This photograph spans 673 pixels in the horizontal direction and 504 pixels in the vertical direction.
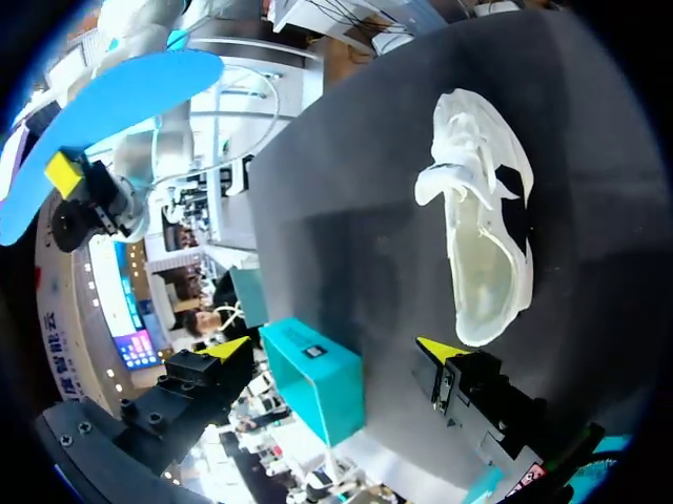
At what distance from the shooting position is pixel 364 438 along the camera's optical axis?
1.868 ft

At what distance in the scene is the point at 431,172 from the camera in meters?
0.127

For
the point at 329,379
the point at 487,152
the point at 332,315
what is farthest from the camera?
the point at 332,315

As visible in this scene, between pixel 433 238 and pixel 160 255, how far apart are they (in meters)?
6.715

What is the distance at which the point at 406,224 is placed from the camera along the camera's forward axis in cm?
34.5

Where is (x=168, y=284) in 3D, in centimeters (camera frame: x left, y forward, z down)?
(468.1, 498.7, 75.4)

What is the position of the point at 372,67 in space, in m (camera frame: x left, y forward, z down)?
(-0.073, 0.305, -0.363)

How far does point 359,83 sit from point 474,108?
27.5 centimetres

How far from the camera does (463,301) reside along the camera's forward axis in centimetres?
20.0

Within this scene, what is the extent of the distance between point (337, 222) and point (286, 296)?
42.5 centimetres

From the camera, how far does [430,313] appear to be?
0.335 m

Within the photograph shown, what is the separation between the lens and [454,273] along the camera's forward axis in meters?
0.204

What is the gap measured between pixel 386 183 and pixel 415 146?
8.5cm

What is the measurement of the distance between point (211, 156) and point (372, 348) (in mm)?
2110

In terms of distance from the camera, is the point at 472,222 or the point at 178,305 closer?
the point at 472,222

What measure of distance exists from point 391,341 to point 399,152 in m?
0.354

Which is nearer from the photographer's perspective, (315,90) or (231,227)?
(315,90)

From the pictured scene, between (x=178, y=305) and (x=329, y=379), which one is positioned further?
(x=178, y=305)

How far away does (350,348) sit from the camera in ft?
1.740

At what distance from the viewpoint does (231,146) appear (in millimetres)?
3620

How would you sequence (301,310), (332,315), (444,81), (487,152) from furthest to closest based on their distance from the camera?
(301,310) > (332,315) > (444,81) > (487,152)

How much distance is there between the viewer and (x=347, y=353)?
20.72 inches

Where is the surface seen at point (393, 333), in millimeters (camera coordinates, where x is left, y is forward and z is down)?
(-116, 408, 149)
